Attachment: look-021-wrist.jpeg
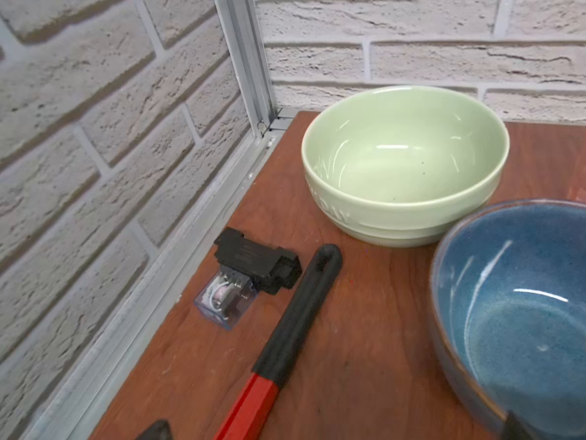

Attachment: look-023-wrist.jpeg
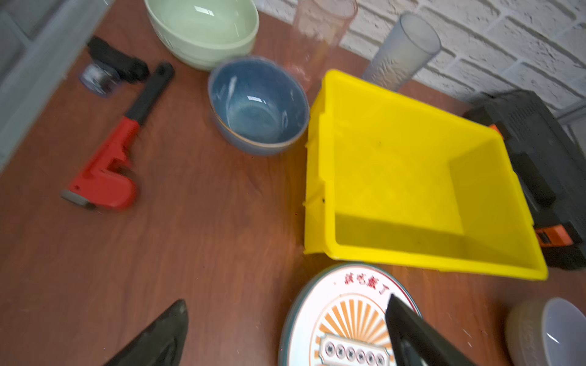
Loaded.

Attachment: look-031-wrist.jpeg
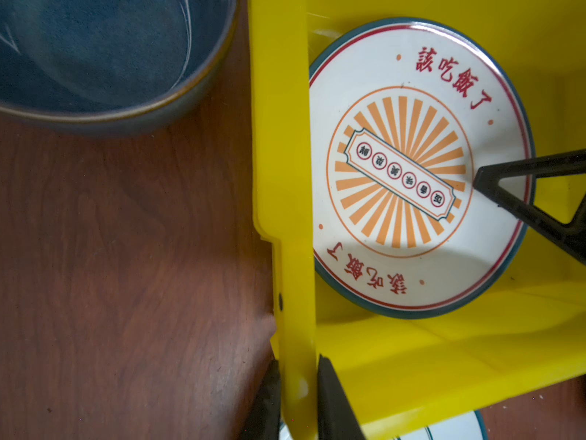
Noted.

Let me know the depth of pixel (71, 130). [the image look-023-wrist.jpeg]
26.0 centimetres
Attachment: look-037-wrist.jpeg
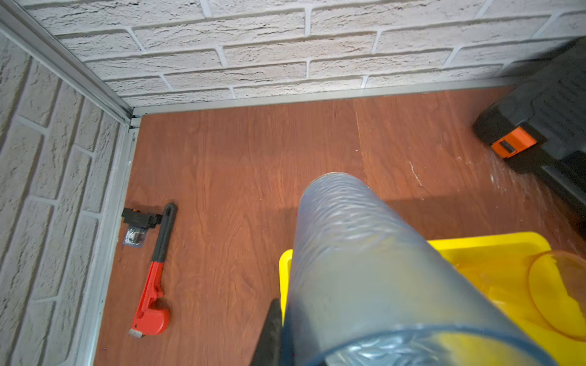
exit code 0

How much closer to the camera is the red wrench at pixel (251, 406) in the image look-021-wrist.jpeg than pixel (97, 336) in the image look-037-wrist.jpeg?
20.2 centimetres
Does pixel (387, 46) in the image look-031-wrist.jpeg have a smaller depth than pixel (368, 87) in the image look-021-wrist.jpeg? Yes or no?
Yes
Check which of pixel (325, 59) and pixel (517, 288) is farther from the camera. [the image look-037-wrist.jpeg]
Pixel (325, 59)
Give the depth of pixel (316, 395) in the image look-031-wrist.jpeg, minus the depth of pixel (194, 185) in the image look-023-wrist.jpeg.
-19.9 centimetres
